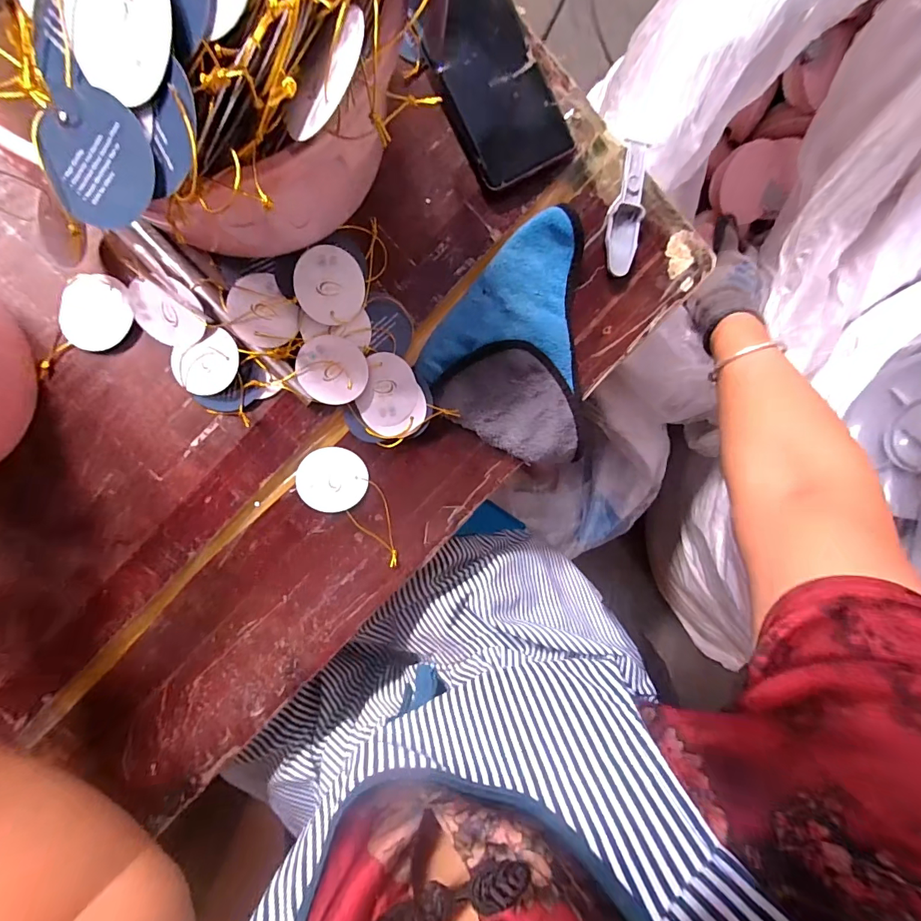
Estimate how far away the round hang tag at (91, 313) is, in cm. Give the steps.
Edges: (96, 273), (96, 353)
Real span parallel to the image plane ≈ 5.6 cm
Span in pixels = 353 - 273 = 80 px
Focal length ≈ 450 px
Depth = focal length * real span / span in pixels = 450 * 5.6 / 80 = 31.5 cm
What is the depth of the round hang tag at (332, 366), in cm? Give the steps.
Edges: (294, 370), (368, 370)
Real span parallel to the image plane ≈ 5.5 cm
Span in pixels = 368 - 294 = 74 px
Depth = focal length * real span / span in pixels = 450 * 5.5 / 74 = 33.4 cm
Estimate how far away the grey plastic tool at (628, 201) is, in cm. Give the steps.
Edges: (640, 142), (610, 277)
Real span parallel to the image plane ≈ 10.8 cm
Span in pixels = sqrt((640 - 610)^2 + (277 - 142)^2) = 138 px
Depth = focal length * real span / span in pixels = 450 * 10.8 / 138 = 35.2 cm
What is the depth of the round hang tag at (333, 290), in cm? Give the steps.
Edges: (329, 244), (329, 327)
Real span parallel to the image plane ≈ 6.0 cm
Span in pixels = 327 - 244 = 83 px
Depth = focal length * real span / span in pixels = 450 * 6.0 / 83 = 32.5 cm
